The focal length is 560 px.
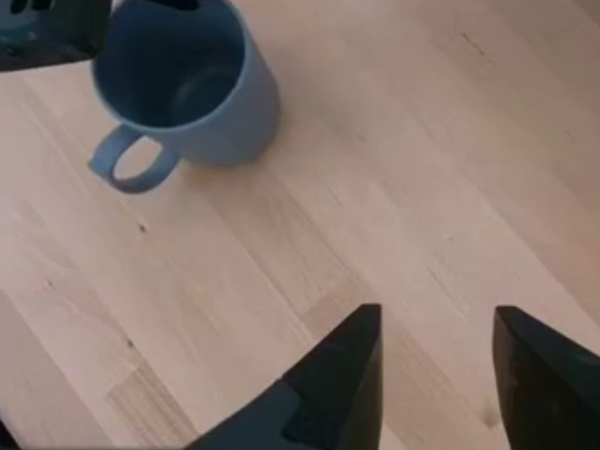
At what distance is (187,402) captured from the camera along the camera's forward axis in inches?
14.50

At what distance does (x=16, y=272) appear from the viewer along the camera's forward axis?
41.1cm

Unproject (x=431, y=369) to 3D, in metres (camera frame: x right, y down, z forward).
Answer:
(0.082, 0.090, 0.338)

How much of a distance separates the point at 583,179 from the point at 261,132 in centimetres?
21.0

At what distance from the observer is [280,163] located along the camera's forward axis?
38.5 centimetres

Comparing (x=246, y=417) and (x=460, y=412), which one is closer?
(x=246, y=417)

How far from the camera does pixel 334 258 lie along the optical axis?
0.365m

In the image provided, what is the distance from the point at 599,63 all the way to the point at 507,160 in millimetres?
94

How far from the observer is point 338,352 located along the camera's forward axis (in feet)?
0.266

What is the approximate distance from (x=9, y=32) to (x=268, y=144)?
0.192m

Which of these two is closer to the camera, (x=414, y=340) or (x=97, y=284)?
(x=414, y=340)

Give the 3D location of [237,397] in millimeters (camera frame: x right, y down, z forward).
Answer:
(-37, 109, 362)

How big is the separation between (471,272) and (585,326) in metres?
0.079

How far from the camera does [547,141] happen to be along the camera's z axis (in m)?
0.349

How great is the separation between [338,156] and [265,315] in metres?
0.115

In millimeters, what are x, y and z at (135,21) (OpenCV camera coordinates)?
(-90, -114, 335)

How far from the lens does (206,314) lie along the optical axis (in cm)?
37.7

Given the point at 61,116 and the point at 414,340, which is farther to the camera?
the point at 61,116

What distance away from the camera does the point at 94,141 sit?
0.417m

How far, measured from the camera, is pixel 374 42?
1.270 feet

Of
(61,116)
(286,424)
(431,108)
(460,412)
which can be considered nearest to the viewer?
(286,424)

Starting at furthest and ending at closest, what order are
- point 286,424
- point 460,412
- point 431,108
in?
point 431,108
point 460,412
point 286,424

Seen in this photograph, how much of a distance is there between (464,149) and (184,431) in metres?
0.255
